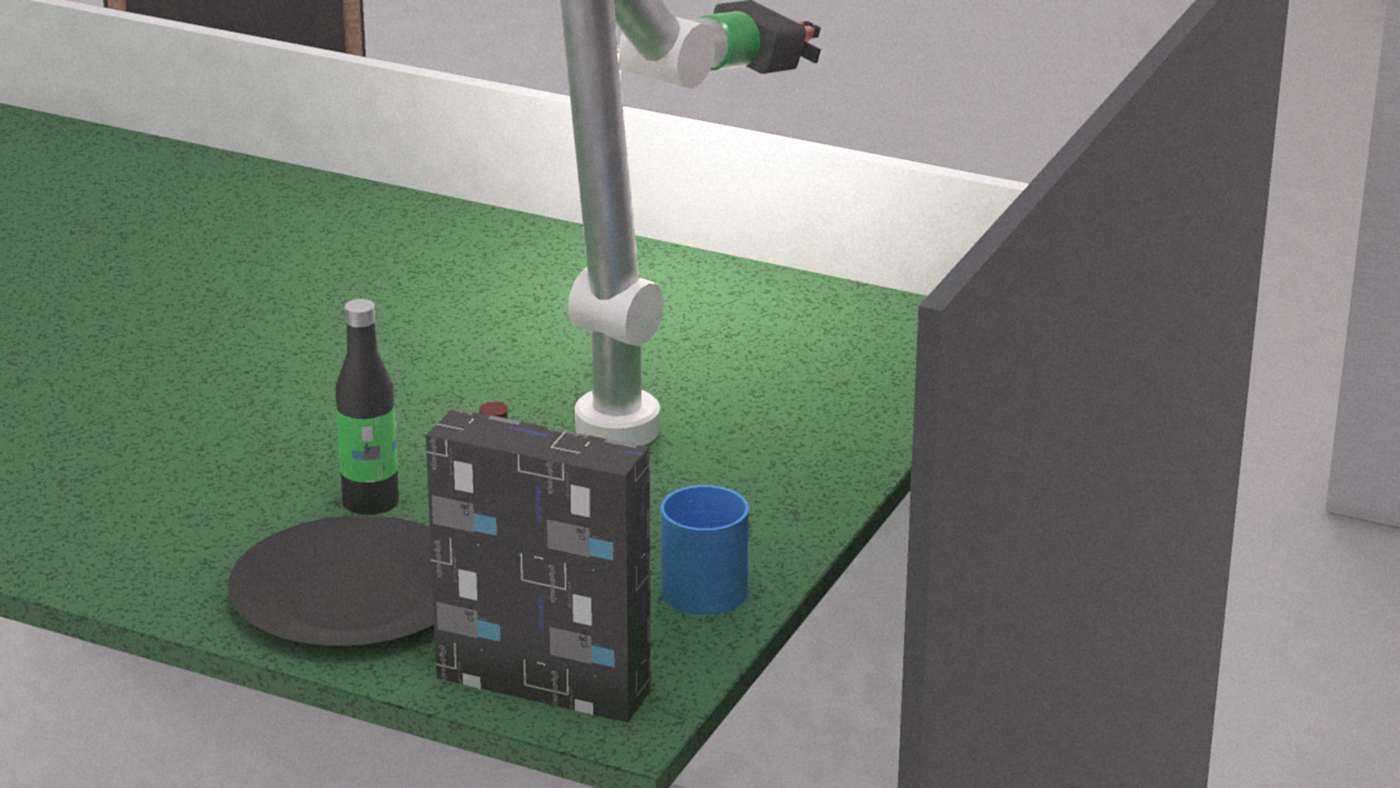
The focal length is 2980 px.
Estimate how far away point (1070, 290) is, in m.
2.683
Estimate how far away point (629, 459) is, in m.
2.690
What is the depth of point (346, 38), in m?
4.939
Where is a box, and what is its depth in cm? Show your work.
Location: (540, 562)
Edge pixels: (431, 566), (649, 564)
Size in pixels = sqrt((649 - 431)**2 + (566 - 564)**2) = 218 px
Real size ~ 21.1 cm
Depth = focal length * real size / size in pixels = 2980 * 21.1 / 218 = 288.4 cm
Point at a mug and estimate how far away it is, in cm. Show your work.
Location: (704, 550)
Edge pixels: (705, 485), (705, 614)
Size in pixels = 614 - 485 = 129 px
Real size ~ 13.2 cm
Depth = focal length * real size / size in pixels = 2980 * 13.2 / 129 = 304.9 cm
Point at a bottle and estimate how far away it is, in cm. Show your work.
Location: (366, 419)
Edge pixels: (336, 408), (393, 405)
Size in pixels = sqrt((393 - 336)**2 + (408 - 405)**2) = 57 px
Real size ~ 5.9 cm
Depth = focal length * real size / size in pixels = 2980 * 5.9 / 57 = 308.5 cm
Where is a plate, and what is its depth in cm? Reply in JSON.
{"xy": [338, 581], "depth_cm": 300.3}
